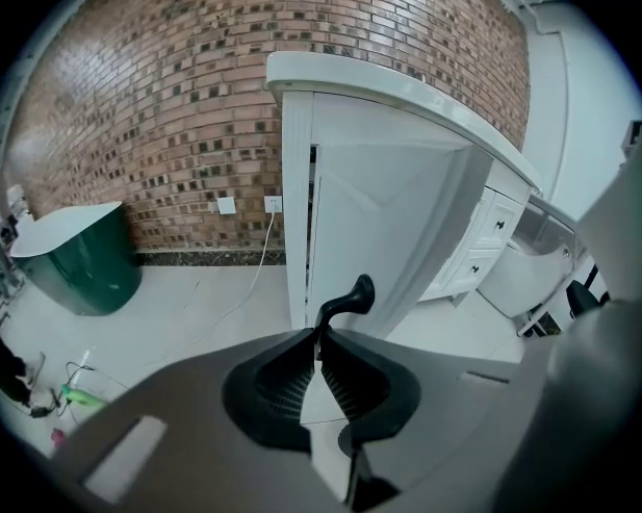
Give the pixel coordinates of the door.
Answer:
(401, 220)

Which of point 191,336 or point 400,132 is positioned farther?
point 191,336

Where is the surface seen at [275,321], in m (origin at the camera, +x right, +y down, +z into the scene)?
(-0.203, 0.288, 0.657)

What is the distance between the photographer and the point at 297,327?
1.887 ft

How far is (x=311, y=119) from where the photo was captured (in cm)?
21.1

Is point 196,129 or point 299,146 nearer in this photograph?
point 299,146

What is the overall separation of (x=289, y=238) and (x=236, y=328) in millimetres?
532

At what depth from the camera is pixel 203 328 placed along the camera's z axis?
1.895 feet

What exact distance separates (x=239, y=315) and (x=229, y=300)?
115mm

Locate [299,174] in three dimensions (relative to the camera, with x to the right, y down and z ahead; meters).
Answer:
(-0.040, -0.151, 0.266)

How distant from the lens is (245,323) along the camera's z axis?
0.629 metres

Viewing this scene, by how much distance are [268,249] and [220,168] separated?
1.616ft

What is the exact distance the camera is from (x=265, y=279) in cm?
83.0

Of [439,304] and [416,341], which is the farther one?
[439,304]

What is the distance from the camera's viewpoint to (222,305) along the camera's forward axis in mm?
680

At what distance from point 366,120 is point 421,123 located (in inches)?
4.70

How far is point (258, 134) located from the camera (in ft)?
1.782

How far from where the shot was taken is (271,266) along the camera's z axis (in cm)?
90.7
